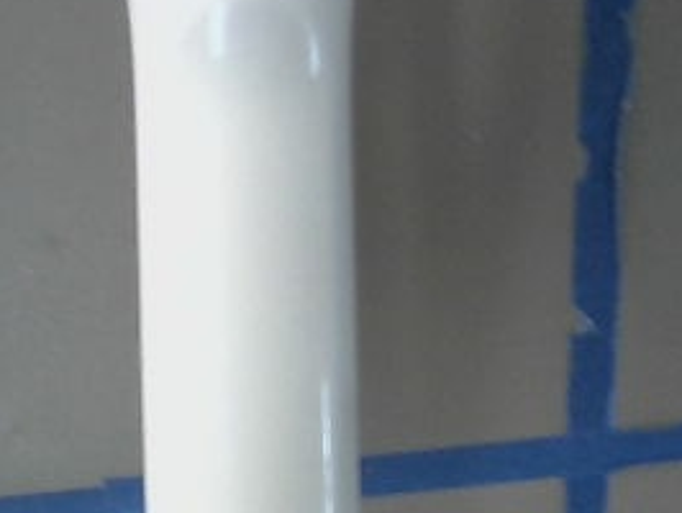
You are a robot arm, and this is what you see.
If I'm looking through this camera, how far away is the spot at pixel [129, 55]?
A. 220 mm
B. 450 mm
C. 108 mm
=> A
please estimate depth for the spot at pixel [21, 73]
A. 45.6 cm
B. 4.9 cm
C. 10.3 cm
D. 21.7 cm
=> D
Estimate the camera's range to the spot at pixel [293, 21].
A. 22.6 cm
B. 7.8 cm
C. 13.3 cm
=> C
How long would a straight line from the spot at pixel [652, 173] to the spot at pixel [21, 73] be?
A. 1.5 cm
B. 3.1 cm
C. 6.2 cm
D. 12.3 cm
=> D
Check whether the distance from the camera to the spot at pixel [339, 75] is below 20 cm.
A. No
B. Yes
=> B
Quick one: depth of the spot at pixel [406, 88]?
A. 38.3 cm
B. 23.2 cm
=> B
